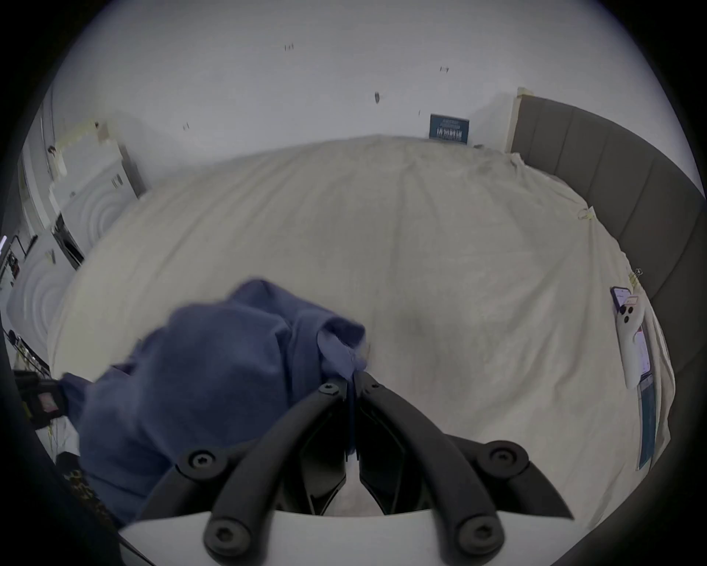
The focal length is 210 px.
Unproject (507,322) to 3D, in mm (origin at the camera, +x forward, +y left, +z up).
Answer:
(174, -156, -39)

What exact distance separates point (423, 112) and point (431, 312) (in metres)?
0.888

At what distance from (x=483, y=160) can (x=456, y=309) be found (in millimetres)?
560

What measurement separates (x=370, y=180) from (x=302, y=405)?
0.406 metres

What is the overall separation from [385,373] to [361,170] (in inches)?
16.61

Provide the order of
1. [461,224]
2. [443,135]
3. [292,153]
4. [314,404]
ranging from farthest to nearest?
[443,135] → [292,153] → [461,224] → [314,404]

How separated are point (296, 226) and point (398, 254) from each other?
15.6 cm

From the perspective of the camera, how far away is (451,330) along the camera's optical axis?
17.9 cm

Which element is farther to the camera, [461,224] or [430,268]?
[461,224]

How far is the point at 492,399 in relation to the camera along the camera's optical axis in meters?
0.134

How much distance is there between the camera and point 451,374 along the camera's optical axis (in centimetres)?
15.5

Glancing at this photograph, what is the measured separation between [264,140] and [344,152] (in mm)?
526

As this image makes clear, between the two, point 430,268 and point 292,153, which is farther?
point 292,153

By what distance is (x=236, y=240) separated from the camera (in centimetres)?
29.0

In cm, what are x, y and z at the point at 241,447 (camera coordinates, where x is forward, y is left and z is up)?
(5.0, 3.8, -5.5)

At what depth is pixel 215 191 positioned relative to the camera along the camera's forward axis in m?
0.456

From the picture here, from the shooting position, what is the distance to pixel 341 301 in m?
0.209

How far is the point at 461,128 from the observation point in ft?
2.169

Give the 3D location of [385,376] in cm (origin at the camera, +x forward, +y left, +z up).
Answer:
(16.1, -2.6, -7.7)

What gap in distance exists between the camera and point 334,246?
0.857 ft

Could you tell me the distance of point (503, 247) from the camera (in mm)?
237

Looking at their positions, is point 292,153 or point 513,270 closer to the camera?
point 513,270

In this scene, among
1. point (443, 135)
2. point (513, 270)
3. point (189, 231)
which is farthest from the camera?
point (443, 135)
